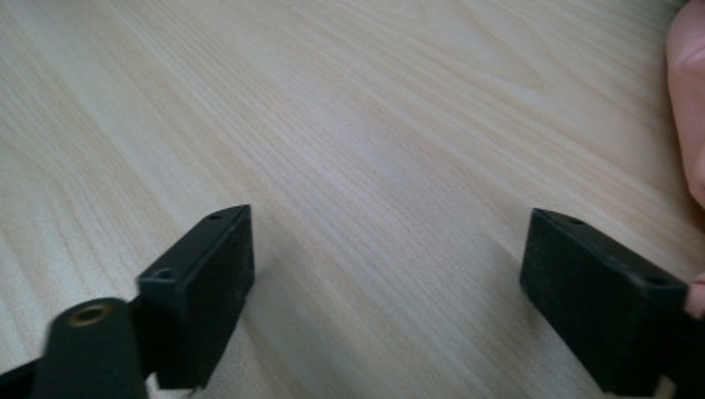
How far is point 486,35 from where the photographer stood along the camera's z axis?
0.151 m

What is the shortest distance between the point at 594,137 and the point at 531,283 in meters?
0.067

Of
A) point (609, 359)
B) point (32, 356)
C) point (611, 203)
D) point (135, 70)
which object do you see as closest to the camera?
point (609, 359)

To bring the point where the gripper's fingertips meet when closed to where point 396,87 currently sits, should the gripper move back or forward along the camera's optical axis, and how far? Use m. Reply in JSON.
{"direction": "forward", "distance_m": 0.026}

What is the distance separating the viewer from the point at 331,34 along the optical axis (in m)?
0.152

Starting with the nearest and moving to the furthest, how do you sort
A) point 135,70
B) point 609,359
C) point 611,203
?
1. point 609,359
2. point 611,203
3. point 135,70

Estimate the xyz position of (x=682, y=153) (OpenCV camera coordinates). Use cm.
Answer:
(10.3, -1.4, 11.2)

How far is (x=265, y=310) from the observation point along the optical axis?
10.0 cm

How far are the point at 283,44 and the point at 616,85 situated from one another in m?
0.132

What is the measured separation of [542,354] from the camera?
0.094 m

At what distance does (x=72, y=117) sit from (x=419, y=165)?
0.128 metres

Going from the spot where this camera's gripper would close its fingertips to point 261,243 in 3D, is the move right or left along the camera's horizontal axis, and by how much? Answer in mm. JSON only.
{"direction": "left", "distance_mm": 36}

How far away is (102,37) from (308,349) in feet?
0.510

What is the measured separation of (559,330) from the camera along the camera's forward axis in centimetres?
7.7

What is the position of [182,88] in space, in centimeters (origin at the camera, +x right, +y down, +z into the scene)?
(-6.5, -4.2, 13.8)

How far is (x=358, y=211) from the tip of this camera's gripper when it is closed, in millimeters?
7

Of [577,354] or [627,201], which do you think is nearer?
[577,354]

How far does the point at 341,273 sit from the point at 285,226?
23 millimetres

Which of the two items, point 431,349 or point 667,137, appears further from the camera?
point 667,137

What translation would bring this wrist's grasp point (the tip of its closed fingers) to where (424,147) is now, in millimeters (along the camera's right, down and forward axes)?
(16, -25, 13)

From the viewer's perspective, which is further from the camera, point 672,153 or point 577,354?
point 672,153

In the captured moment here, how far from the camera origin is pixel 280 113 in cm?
13.2

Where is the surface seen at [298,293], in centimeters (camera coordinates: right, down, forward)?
(-1.5, 2.7, 10.2)

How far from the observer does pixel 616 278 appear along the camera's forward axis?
0.204ft

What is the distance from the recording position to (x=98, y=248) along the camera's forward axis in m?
0.108

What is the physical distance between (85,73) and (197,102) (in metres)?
0.050

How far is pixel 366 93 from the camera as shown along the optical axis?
0.448 ft
